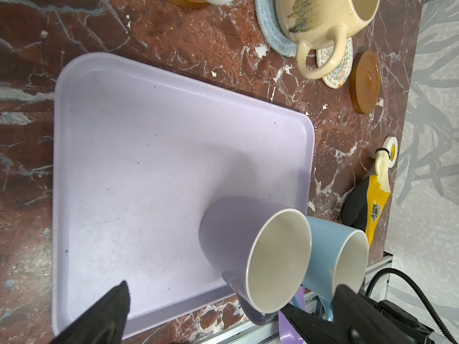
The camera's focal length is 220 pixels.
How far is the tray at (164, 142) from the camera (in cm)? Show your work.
Actual span ~ 22.4 cm
Edge pixels: (174, 318), (186, 77)
Apparent span = sqrt((186 - 174)**2 + (318 - 77)**2) = 241 px
Distance = focal length * actual span / apparent span = 220 * 22.4 / 241 = 20.4 cm
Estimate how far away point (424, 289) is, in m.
0.60
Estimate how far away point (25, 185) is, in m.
0.15
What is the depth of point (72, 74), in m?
0.15
